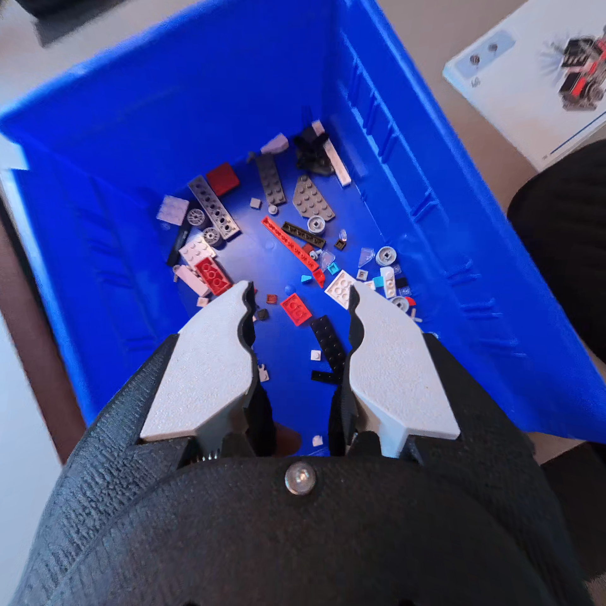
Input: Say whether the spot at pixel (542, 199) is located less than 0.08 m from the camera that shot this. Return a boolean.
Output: false
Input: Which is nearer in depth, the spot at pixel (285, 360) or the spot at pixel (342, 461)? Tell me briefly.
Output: The spot at pixel (342, 461), I think.
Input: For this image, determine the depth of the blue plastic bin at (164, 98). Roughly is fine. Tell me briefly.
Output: 0.17 m.
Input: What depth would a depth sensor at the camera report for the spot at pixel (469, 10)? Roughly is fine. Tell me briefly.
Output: Maybe 0.23 m.
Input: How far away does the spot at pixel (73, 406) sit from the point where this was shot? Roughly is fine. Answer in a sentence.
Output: It's 0.22 m away.
